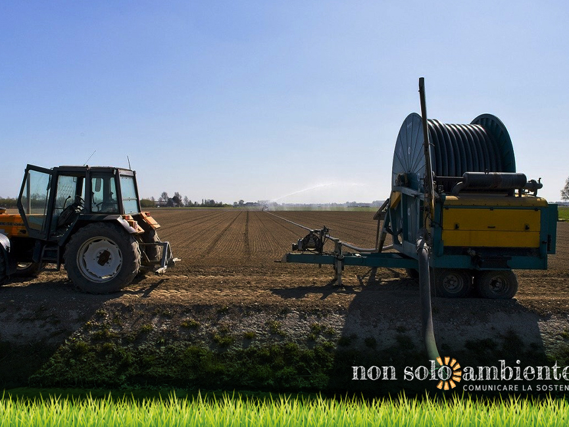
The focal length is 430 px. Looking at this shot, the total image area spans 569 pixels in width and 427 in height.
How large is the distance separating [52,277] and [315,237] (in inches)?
239

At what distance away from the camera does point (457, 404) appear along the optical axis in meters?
4.07

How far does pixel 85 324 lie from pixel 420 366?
5205 millimetres

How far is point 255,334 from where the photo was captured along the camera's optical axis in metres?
6.65

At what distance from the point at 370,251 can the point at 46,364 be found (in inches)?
291

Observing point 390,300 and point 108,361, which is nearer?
point 108,361

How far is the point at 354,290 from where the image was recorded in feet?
28.7

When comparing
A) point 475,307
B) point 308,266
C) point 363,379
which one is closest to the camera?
point 363,379

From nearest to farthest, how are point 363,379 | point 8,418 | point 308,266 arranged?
point 8,418 → point 363,379 → point 308,266

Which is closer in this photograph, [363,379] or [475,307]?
[363,379]

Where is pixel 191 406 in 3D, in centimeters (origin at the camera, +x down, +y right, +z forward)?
(172, -83, 378)

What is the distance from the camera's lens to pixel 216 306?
7.22 m

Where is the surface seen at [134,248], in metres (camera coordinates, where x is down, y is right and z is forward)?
(0.66, -2.83, 7.95)

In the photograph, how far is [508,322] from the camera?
23.5ft

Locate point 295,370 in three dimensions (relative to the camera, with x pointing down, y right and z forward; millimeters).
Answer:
(2207, 154, 6014)

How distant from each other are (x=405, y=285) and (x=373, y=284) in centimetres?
67

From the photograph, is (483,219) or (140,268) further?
(140,268)

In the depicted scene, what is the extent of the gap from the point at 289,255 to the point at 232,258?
16.0 feet

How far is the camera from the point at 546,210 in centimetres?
770

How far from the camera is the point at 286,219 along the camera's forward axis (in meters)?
45.4

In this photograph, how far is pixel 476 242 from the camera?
25.4 ft

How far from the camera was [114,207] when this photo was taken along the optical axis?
27.7ft

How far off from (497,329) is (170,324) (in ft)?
17.2
